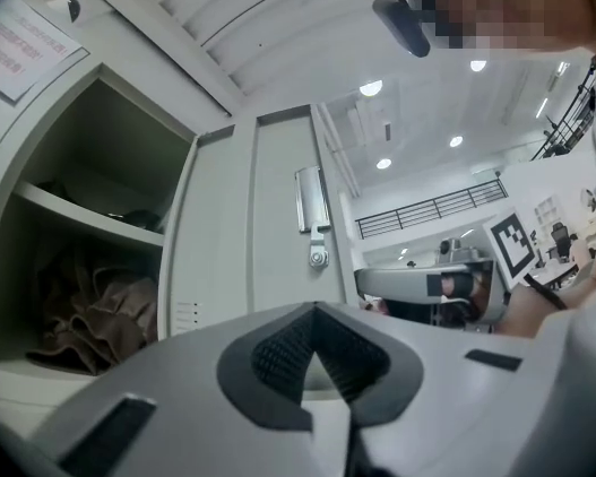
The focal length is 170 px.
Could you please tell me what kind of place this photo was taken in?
An indoor room with lockers

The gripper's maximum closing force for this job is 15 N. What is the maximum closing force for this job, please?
It is 15 N.

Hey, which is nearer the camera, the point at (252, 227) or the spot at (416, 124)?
the point at (252, 227)

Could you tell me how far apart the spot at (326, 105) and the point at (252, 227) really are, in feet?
13.3 feet

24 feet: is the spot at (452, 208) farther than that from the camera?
no

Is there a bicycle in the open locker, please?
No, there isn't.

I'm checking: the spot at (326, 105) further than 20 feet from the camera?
no

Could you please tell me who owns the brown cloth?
Sorry, the photo can't tell me that.

